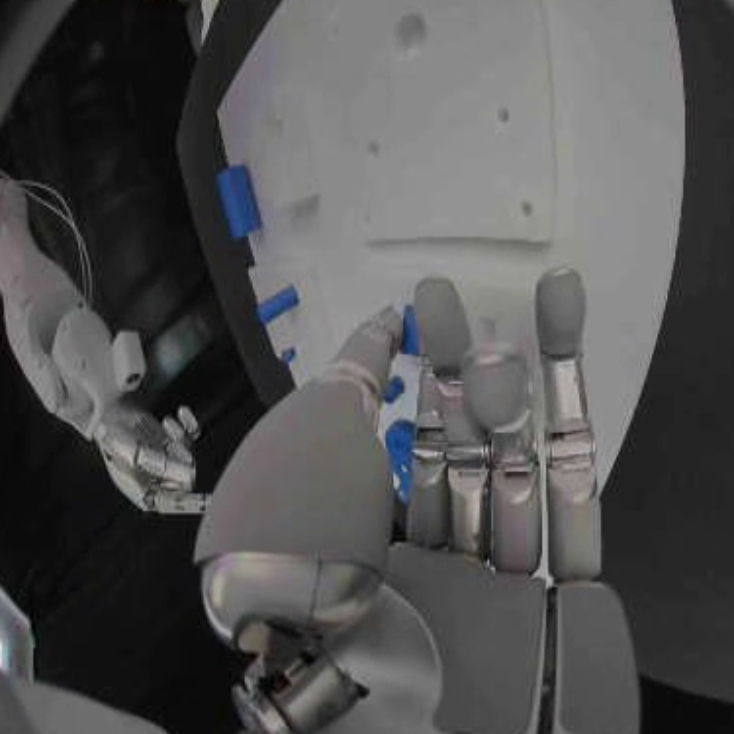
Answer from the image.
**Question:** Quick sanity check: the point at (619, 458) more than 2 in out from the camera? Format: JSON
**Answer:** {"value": true}

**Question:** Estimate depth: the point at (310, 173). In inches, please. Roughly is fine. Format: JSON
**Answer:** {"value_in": 7}

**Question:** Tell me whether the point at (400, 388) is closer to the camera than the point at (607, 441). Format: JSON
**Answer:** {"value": false}

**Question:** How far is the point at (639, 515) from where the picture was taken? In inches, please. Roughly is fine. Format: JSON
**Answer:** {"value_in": 4}

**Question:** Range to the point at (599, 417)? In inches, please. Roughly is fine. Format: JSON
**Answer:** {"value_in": 4}

